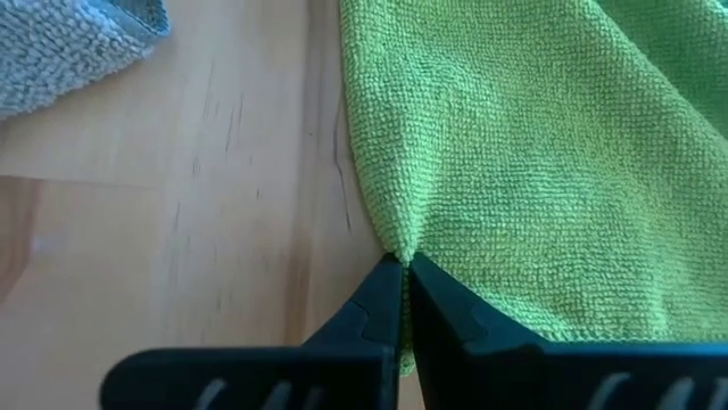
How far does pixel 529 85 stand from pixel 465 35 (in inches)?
1.10

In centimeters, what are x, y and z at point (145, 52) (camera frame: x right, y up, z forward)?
(-6.5, 4.5, 10.7)

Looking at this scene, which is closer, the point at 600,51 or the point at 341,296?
the point at 341,296

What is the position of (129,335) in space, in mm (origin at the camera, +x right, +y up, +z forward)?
(-62, -33, 95)

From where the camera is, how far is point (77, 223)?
9.9cm

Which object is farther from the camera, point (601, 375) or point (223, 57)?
point (223, 57)

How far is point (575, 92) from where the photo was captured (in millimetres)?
127

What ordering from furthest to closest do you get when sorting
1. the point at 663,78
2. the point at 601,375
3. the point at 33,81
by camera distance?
the point at 663,78, the point at 33,81, the point at 601,375

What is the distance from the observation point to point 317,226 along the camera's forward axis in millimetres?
108

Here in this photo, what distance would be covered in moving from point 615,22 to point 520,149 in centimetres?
6.9

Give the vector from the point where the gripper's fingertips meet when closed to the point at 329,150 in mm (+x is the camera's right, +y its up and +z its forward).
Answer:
(-23, 35, 4)

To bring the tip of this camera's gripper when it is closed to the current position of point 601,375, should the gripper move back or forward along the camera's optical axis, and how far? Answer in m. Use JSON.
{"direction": "back", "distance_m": 0.074}

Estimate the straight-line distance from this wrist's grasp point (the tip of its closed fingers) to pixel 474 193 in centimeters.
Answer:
3.1

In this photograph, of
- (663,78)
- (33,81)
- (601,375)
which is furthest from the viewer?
(663,78)

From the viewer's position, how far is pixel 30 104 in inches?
3.91

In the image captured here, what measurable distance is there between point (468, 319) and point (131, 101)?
10.9 cm

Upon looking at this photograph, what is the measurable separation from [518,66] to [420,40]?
1.40 inches

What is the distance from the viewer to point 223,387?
36 mm

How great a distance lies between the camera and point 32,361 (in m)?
0.09

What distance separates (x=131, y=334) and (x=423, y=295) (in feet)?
0.25

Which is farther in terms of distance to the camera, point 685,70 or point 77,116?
point 685,70

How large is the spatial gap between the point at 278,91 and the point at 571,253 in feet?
0.34

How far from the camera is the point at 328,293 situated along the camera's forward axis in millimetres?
104

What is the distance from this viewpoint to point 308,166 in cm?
11.1

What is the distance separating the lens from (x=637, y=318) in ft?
0.35

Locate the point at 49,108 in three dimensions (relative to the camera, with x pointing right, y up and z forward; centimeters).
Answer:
(-9.1, 2.8, 10.4)

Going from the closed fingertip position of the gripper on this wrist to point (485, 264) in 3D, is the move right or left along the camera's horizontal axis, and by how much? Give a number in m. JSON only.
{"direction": "right", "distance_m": 0.023}
